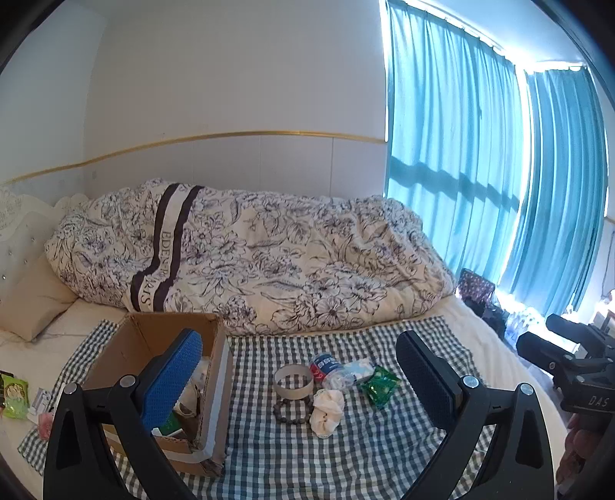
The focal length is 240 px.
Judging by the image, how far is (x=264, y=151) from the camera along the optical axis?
117.8 centimetres

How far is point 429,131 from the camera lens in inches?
47.55

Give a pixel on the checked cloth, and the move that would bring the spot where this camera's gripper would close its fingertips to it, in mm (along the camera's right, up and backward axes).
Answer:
(365, 454), offset (113, -283, -158)

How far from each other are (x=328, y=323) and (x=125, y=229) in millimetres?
822

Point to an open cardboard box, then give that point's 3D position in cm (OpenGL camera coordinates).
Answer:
(215, 385), at (-12.3, -18.2, -30.7)

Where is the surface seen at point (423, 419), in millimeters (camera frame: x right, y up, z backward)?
(242, -301, -338)

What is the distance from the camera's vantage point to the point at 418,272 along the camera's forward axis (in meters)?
0.641

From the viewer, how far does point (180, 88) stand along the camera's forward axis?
3.218 ft

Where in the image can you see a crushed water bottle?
[329,368]

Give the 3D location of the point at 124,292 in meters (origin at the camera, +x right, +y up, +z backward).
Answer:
(-0.503, -0.083, -0.551)

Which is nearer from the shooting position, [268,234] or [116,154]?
[268,234]

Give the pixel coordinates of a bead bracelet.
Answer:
[293, 409]

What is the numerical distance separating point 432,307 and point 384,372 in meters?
0.298

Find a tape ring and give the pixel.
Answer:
(292,382)

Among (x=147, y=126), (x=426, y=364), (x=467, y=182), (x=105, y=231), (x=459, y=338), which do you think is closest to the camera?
(x=426, y=364)

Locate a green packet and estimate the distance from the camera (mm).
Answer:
[381, 387], 416 mm

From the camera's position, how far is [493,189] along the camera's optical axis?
4.501 ft

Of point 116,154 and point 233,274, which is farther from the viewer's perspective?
point 116,154

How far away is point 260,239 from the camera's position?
821 mm

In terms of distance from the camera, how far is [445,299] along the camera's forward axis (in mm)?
705

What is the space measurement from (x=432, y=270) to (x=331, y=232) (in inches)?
14.21

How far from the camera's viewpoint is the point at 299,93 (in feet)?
3.472

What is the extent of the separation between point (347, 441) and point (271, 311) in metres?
0.361
